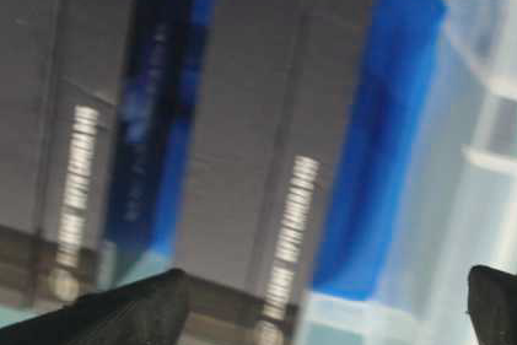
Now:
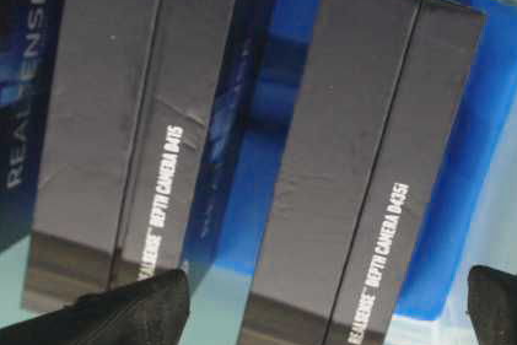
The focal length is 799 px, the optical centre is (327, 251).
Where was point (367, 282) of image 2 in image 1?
[280, 256]
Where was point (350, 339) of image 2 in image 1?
[269, 313]
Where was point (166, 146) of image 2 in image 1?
[75, 126]
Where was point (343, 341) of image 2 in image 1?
[262, 315]
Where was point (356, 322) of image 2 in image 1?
[274, 296]
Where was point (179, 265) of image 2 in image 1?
[99, 245]
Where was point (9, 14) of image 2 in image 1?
out of view
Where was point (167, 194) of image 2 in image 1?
[85, 175]
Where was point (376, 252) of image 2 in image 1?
[284, 225]
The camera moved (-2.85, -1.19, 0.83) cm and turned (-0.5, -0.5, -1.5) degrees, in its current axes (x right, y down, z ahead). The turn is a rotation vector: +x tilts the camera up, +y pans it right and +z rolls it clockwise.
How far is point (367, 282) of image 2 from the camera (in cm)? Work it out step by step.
In image 1: (280, 256)
Lens distortion: small
With the camera's turn undone = (280, 256) rotated by (0.5, 0.5, 1.5) degrees = (287, 248)
Shift in x = 287 - 367 = -80 px
Pixels from centre = 287 - 327 = -40 px
Depth = (focal length × move right - pixels from centre × move ahead) / shift = (799 × (-2.85) - (-40) × 0.83) / (-80) = (-2277.15 - (-33.2)) / (-80) = -2243.95 / (-80) = 28.0 cm
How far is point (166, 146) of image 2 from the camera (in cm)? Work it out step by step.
In image 1: (75, 126)
Lens distortion: small
With the camera's turn undone = (75, 126) rotated by (0.5, 0.5, 1.5) degrees = (86, 113)
Shift in x = 86 - 166 = -80 px
Pixels from centre = 86 - 327 = -241 px
Depth = (focal length × move right - pixels from centre × move ahead) / shift = (799 × (-2.85) - (-241) × 0.83) / (-80) = (-2277.15 - (-200.03)) / (-80) = -2077.12 / (-80) = 26.0 cm
